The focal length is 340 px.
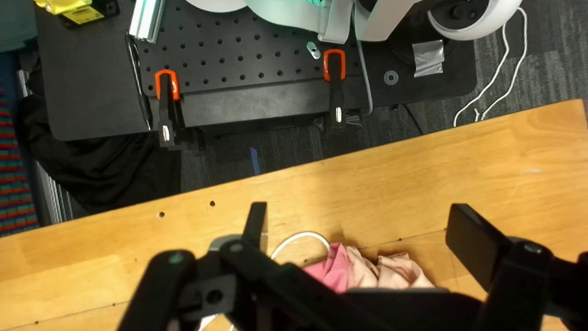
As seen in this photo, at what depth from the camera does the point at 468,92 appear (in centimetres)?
46.4

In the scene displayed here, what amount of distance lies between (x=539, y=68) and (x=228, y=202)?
1530 mm

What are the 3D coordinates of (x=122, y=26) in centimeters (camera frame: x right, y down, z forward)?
(-24.5, -20.0, 47.7)

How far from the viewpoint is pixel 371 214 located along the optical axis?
0.503 m

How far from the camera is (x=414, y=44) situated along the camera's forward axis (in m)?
0.455

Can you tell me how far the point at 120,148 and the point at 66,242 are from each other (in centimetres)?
103.7

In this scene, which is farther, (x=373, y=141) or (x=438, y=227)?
(x=373, y=141)

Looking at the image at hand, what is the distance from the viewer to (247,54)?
46.0 centimetres

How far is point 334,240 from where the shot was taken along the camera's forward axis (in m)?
0.508

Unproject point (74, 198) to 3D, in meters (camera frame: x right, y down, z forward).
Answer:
(-0.991, 0.137, 1.515)

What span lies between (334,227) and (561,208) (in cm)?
33.0

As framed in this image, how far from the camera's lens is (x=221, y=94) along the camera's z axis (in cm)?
47.2

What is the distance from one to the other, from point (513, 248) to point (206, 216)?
0.452m

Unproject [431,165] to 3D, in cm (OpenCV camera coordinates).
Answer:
(20.1, -0.4, 49.6)

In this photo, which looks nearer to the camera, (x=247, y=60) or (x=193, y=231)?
(x=247, y=60)

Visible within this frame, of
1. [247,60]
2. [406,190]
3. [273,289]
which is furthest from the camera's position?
[406,190]

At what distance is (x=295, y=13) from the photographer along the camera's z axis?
421 millimetres

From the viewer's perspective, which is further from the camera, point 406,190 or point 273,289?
point 406,190

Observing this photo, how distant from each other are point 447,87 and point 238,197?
33.8cm

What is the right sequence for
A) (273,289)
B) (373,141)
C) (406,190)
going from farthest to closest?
(373,141)
(406,190)
(273,289)

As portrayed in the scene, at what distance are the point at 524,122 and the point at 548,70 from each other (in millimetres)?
1242

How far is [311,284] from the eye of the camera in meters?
0.089

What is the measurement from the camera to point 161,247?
519 mm
